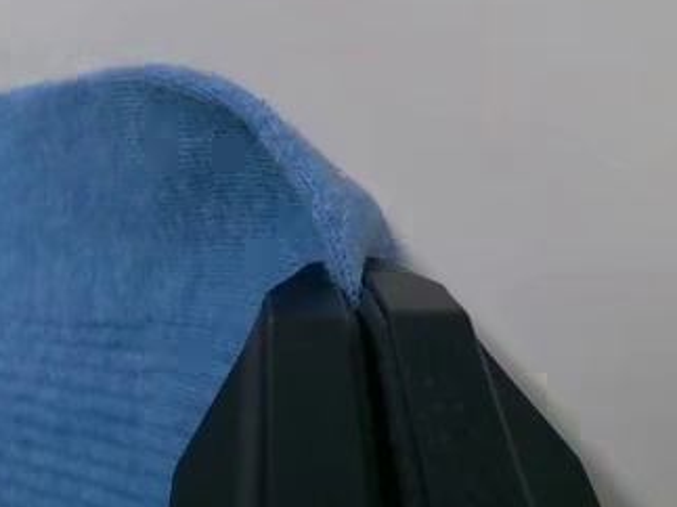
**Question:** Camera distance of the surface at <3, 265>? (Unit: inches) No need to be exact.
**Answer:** Approx. 5 in

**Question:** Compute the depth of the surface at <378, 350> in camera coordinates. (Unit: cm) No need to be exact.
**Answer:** Approx. 7 cm

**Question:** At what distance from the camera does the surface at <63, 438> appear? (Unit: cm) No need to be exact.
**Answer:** Approx. 11 cm

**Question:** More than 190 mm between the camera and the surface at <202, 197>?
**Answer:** No

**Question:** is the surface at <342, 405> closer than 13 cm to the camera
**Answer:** Yes

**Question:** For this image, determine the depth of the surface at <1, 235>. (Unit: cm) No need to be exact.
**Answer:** Approx. 13 cm

